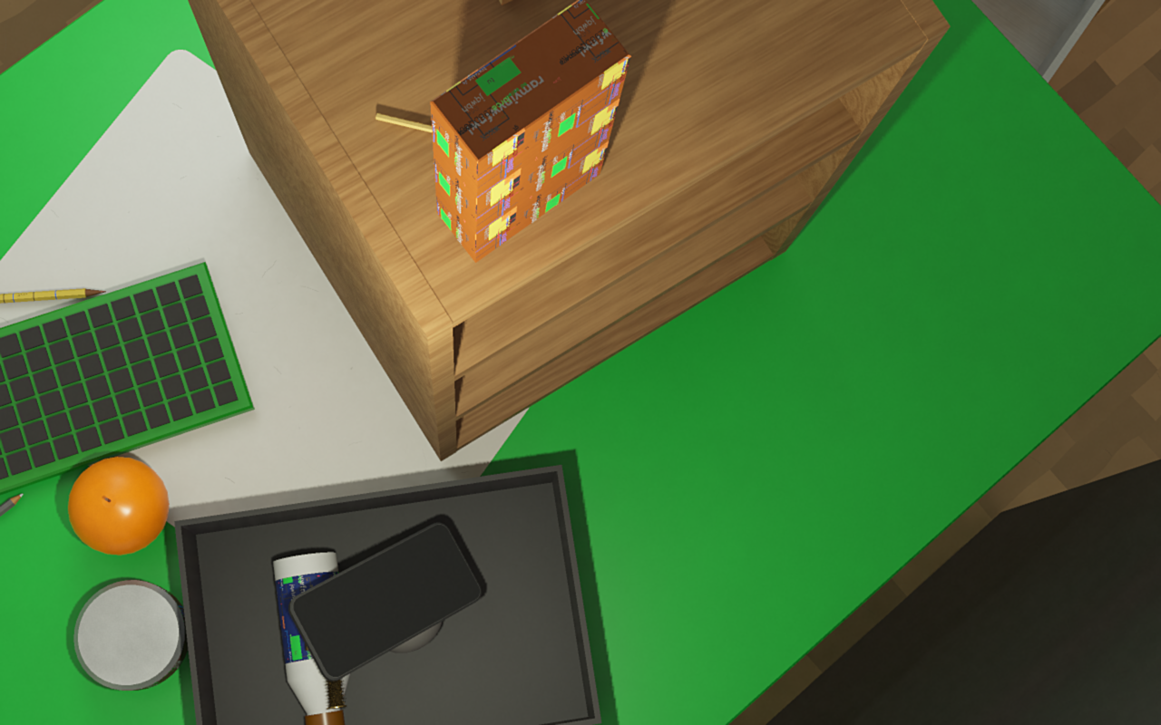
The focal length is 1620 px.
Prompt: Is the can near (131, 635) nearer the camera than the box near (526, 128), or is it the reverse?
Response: The box

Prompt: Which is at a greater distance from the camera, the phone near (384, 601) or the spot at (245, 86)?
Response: The phone near (384, 601)

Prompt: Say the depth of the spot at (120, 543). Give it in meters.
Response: About 1.25 meters

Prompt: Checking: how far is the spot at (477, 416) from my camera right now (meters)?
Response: About 1.33 meters

